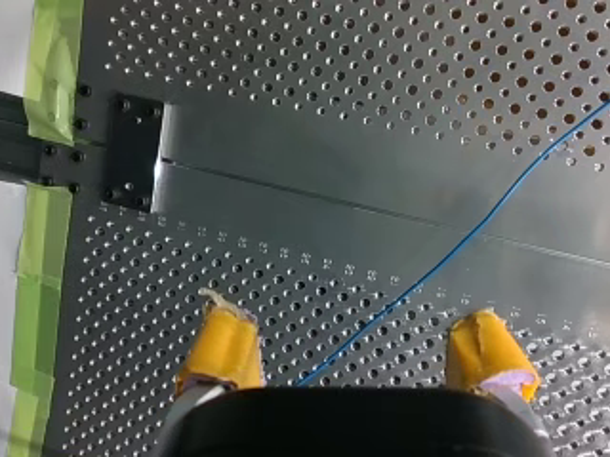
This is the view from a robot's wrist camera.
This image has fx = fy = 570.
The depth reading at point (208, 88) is 19.8in.
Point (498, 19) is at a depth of 16.7in.
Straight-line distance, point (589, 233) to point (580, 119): 3.4in.
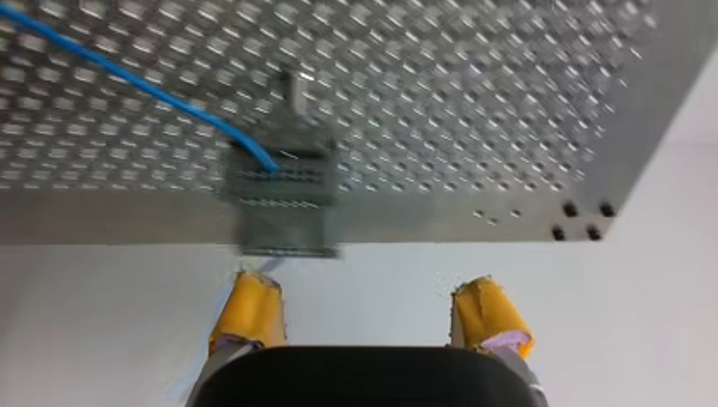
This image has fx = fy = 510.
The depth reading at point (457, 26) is 11.5in.
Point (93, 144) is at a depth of 13.5in.
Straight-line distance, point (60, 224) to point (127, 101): 5.7in.
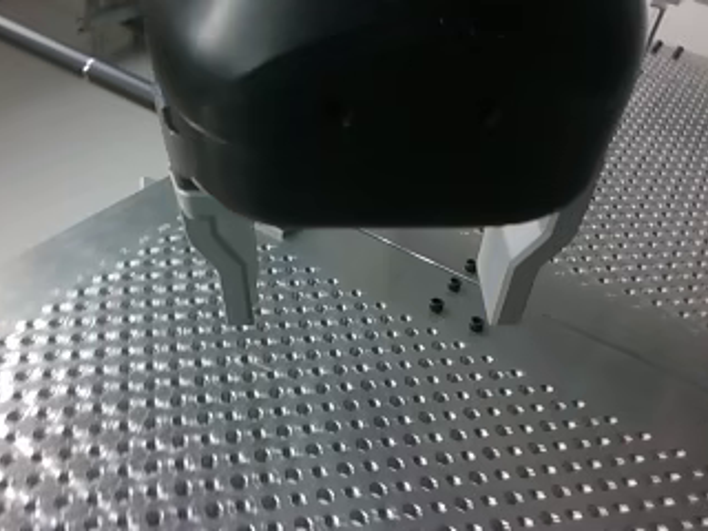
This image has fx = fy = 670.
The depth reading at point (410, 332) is 17.7in.
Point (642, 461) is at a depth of 15.4in.
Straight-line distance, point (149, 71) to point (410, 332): 82.1in.
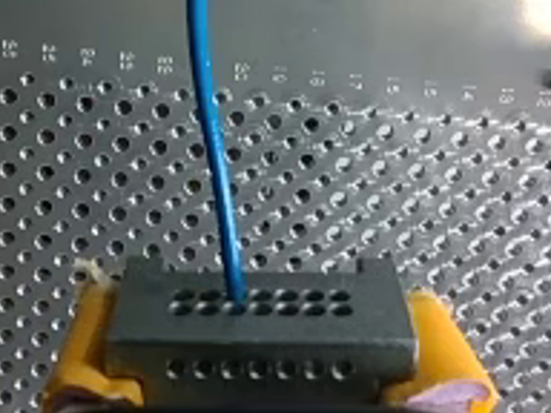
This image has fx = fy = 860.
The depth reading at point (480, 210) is 18.8in.
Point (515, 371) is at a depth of 20.1in.
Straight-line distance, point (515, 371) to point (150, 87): 10.5in.
